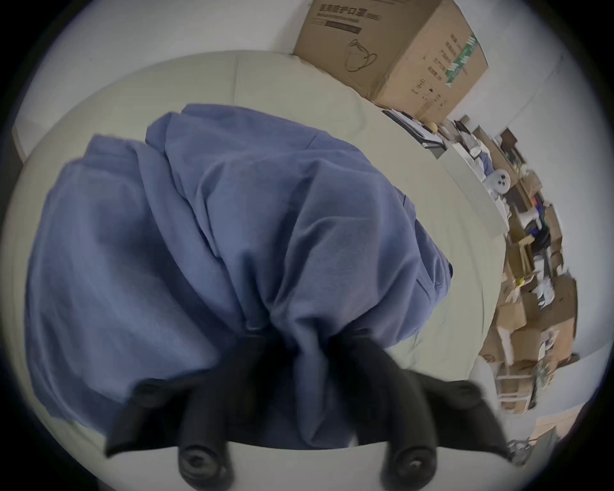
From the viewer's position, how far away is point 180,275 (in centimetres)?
10.3

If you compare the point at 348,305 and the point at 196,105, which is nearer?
the point at 348,305

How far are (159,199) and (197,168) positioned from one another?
0.037 metres

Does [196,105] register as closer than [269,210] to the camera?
No

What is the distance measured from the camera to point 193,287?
0.099 metres

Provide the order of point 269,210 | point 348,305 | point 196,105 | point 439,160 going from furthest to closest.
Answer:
point 439,160 → point 196,105 → point 269,210 → point 348,305

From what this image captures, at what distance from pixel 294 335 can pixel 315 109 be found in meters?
0.332

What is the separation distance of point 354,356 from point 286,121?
0.256 metres

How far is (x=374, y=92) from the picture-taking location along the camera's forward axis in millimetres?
385

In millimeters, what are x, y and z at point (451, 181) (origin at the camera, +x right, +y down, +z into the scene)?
(360, -161, 342)

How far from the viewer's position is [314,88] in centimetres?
31.4

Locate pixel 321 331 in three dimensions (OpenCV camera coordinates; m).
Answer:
(0.007, 0.043, 0.085)

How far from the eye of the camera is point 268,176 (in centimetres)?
12.2

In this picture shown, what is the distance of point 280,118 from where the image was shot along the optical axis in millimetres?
204

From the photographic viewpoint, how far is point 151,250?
0.099m

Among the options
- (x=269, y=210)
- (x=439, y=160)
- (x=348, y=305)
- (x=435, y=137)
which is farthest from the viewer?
(x=435, y=137)

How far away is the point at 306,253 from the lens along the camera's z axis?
94 millimetres

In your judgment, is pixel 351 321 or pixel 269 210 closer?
pixel 351 321

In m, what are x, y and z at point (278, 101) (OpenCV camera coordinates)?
(-0.047, -0.238, 0.236)

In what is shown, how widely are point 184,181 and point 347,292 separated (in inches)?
5.17

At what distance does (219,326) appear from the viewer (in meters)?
0.101

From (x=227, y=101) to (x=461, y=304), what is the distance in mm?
452
